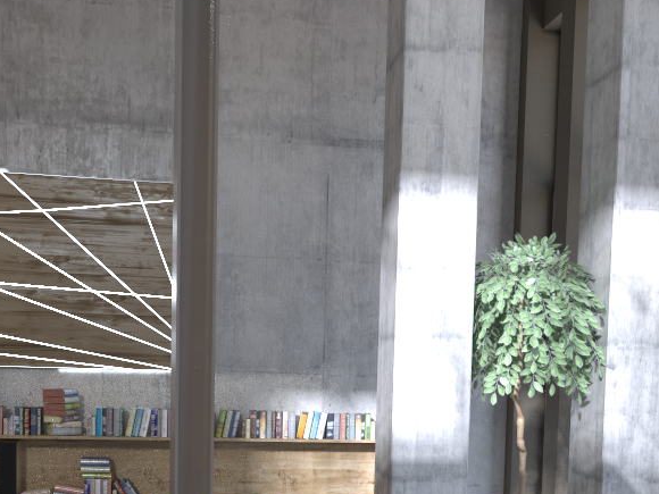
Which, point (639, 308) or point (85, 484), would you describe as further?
point (85, 484)

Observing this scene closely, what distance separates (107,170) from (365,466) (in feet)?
10.5

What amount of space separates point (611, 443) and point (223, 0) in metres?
5.11

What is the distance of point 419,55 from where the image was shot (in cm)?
519

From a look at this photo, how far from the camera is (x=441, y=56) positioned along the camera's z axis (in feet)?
17.1

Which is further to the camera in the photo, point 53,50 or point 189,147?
point 53,50

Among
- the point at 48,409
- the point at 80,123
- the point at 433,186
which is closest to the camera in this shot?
the point at 433,186

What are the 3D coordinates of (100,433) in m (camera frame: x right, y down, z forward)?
(-1.80, 1.46, 7.82)

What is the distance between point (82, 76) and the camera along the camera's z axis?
27.5ft

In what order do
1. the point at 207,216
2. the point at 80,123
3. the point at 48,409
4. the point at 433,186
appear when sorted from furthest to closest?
the point at 80,123 > the point at 48,409 > the point at 433,186 > the point at 207,216

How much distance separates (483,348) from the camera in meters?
5.16

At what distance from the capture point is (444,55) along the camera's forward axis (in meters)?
5.21

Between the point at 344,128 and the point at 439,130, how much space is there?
11.4 feet

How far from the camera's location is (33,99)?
8.30 metres

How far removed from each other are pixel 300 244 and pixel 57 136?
81.8 inches

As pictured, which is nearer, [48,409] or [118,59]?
[48,409]

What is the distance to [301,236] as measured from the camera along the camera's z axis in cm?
847

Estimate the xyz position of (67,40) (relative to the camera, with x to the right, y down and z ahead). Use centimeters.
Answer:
(-204, -158, 838)

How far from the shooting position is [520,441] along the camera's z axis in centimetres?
527

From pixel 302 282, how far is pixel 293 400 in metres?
0.99

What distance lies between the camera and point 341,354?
8412mm

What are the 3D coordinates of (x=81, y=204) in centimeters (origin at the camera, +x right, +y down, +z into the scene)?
(-196, -31, 824)

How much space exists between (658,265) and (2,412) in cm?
512
